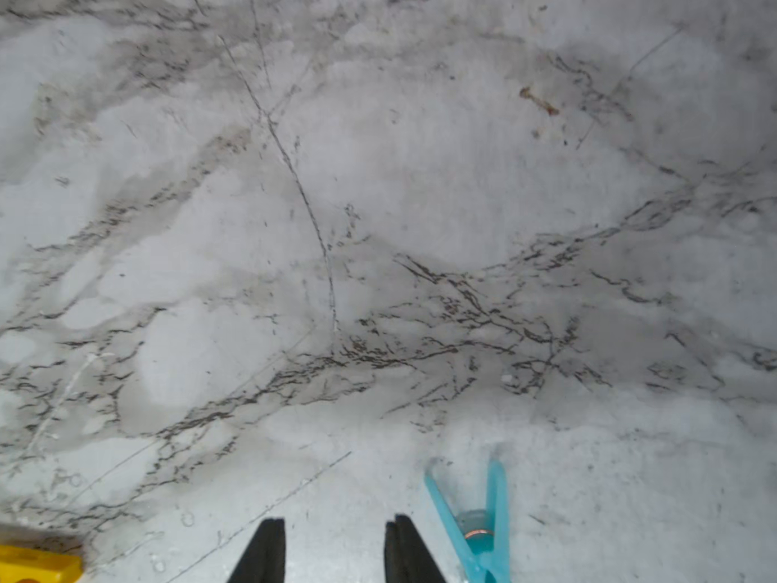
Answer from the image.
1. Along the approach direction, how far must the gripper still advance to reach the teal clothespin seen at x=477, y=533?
1.5 inches
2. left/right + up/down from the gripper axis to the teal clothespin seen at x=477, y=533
right: 2.2 inches, then down: 1.9 inches
